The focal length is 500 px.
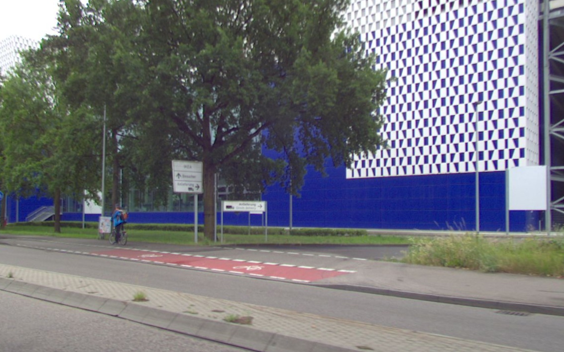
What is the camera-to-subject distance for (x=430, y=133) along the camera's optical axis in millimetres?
42842

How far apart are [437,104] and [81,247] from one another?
1208 inches

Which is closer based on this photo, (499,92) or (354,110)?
(354,110)

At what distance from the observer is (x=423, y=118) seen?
43134mm

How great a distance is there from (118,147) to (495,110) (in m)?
28.4

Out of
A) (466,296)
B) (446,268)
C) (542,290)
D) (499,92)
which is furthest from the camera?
(499,92)

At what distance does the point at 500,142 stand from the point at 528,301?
33.1 meters

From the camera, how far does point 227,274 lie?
13.7 m

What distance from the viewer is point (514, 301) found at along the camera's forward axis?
29.8ft

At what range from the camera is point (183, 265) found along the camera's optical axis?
15681 millimetres

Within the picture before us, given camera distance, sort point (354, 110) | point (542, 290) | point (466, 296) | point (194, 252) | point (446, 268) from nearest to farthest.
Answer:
point (466, 296)
point (542, 290)
point (446, 268)
point (194, 252)
point (354, 110)

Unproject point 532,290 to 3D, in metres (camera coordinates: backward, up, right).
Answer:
(-10.29, -2.24, 4.98)

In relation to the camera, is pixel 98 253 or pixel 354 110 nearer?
pixel 98 253

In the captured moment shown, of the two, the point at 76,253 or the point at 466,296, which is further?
the point at 76,253

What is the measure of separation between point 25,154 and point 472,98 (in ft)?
114

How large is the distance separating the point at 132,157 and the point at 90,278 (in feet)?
64.7

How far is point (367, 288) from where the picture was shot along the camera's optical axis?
1063 centimetres

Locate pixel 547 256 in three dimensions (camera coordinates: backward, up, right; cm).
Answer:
(-1202, -184, 612)

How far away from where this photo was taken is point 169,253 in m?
20.1

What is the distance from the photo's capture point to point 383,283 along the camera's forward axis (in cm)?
1150

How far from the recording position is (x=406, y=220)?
43.4 metres

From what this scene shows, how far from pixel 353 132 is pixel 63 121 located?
24.1 m

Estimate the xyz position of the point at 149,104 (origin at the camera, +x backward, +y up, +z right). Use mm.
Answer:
(-20918, 2947, -5671)
